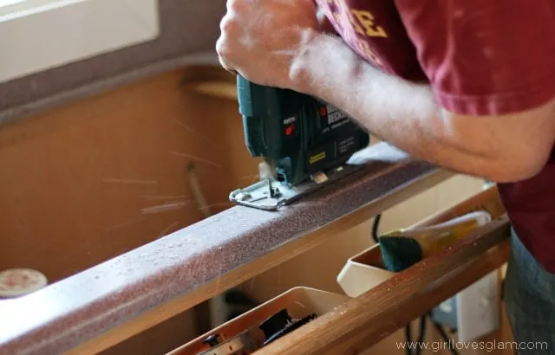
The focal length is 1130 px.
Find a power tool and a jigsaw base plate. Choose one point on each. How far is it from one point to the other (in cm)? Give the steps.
Power tool: pixel (294, 144), depth ≈ 124.3 cm
Jigsaw base plate: pixel (284, 192), depth ≈ 126.7 cm
Gap in the image plane ≈ 5.5 cm
Depth gap = 126.7 - 124.3 = 2.4 cm
Distance = √(gap in the image plane² + depth gap²) = √(5.5² + 2.4²) = 6.0 cm
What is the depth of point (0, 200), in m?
1.69
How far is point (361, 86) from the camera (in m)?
1.04
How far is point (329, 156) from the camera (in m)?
1.29
